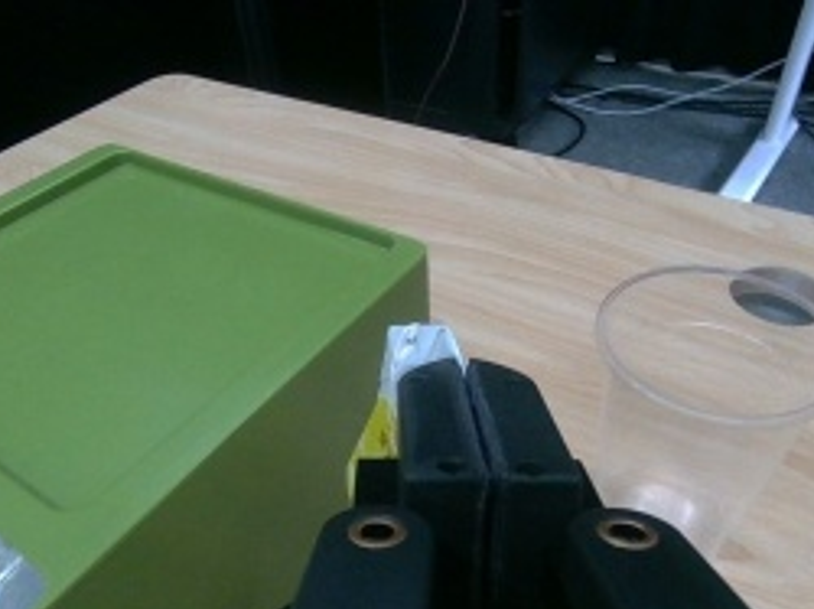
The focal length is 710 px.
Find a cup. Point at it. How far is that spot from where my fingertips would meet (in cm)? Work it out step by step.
Where the fingertips would meet: pixel (445, 431), depth ≈ 11.2 cm
Cup: pixel (724, 346), depth ≈ 23.8 cm
Ahead = object depth − fingertip depth = 23.8 − 11.2 = 12.6 cm
Right of the fingertips ≈ 10.4 cm
Down from the fingertips ≈ -2.1 cm
Distance = √(ahead² + right² + down²) = √(12.6² + 10.4² + (-2.1)²) = 16.5 cm
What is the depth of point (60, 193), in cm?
23.0
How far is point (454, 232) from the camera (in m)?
0.43
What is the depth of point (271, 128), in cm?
55.0
